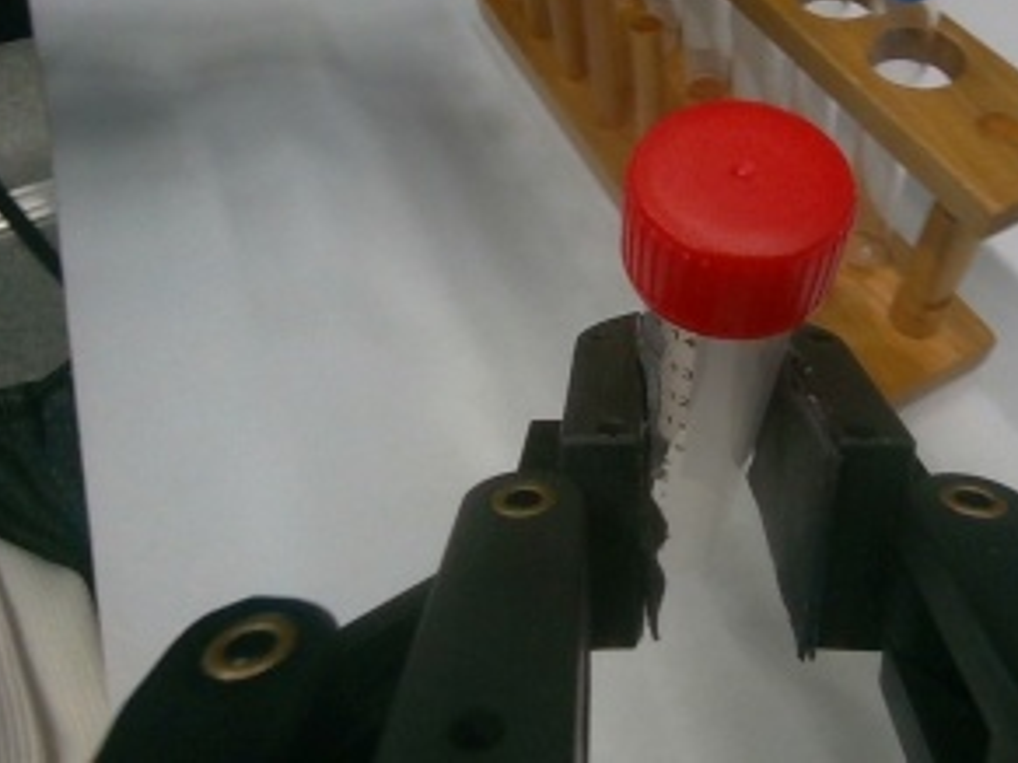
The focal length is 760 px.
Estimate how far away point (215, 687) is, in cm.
5.3
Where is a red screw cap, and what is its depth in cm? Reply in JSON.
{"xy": [739, 187], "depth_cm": 6.0}
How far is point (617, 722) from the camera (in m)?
0.180
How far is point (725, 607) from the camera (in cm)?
19.4
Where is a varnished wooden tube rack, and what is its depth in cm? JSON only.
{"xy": [998, 148], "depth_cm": 15.9}
